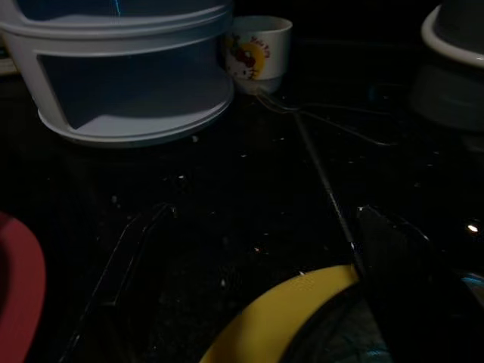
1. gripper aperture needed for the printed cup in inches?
3.1 inches.
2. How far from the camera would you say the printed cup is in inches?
14.1 inches.
